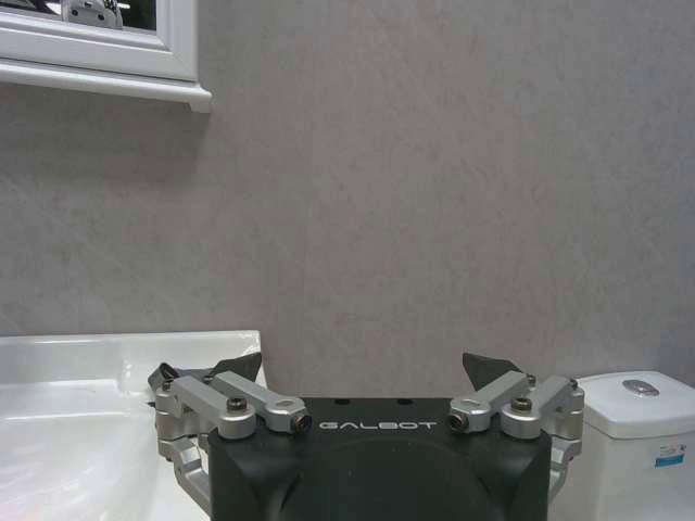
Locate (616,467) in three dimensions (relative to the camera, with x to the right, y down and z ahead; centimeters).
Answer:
(54.7, 40.6, 84.0)

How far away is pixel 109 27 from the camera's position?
54.5 cm

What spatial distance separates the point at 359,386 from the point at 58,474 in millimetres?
506

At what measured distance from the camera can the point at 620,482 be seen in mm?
849

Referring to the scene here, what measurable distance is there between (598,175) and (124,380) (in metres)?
1.000

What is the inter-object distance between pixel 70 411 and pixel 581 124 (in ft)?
3.437

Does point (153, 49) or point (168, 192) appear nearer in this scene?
point (153, 49)

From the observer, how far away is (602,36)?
84.2 centimetres

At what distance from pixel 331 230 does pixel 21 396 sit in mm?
539

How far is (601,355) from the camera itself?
101.2 centimetres

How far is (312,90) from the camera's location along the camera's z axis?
27.85 inches

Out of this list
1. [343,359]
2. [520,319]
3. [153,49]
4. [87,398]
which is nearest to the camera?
[153,49]

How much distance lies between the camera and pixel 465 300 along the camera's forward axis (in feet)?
2.875

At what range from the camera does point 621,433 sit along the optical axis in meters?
0.828

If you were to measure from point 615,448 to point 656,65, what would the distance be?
799mm

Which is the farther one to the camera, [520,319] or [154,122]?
[520,319]

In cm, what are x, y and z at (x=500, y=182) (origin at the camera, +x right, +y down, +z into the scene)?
(31.5, -16.1, 84.4)

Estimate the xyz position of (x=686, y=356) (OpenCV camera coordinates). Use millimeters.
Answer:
(899, 242, 1098)

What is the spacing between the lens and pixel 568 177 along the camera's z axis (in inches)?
34.95

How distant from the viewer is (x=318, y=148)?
2.395 feet

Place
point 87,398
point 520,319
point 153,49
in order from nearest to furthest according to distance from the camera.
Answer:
point 153,49
point 87,398
point 520,319

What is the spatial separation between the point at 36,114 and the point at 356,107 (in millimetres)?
485
